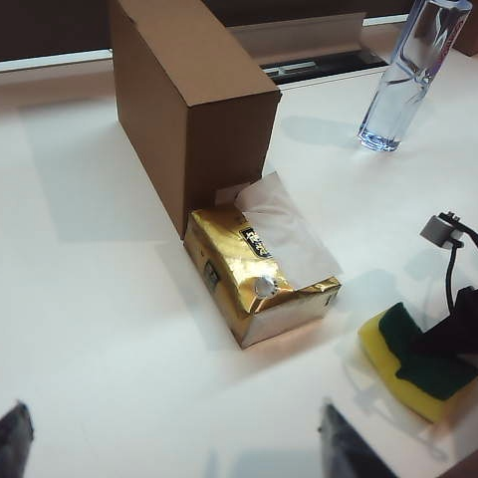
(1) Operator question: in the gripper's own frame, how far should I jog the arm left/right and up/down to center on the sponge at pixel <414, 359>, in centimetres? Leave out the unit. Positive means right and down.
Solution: 18.9, 22.2
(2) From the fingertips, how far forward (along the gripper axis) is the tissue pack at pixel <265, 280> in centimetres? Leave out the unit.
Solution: 27.1
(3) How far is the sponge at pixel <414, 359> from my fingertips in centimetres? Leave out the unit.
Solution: 38.5
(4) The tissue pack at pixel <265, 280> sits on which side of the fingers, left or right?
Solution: right
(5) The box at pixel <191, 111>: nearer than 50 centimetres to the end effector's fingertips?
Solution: Yes
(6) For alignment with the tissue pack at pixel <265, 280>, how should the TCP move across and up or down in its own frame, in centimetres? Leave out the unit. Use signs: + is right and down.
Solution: 4.8, 14.7
